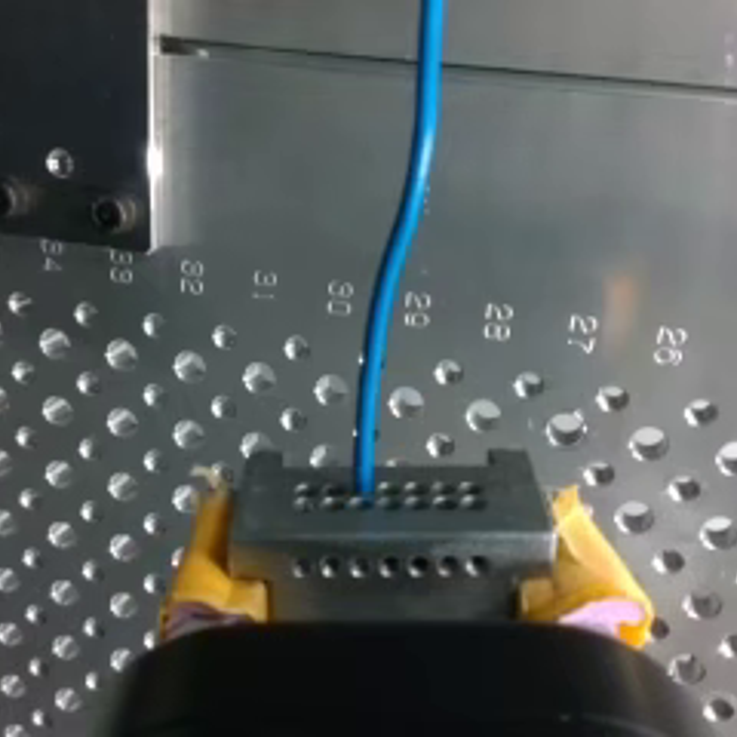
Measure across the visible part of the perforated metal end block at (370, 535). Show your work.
Real size: about 4.0 cm
Opposite edges: (231, 535), (554, 535)
Apparent size = 554 - 231 = 323 px
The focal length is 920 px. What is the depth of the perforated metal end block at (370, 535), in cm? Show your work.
Distance = focal length * real size / apparent size = 920 * 4.0 / 323 = 11.4 cm
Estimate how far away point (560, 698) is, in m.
0.078
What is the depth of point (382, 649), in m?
0.083
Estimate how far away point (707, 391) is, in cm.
21.6
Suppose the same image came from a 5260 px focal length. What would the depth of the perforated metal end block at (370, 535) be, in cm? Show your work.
Distance = focal length * real size / apparent size = 5260 * 4.0 / 323 = 65.1 cm
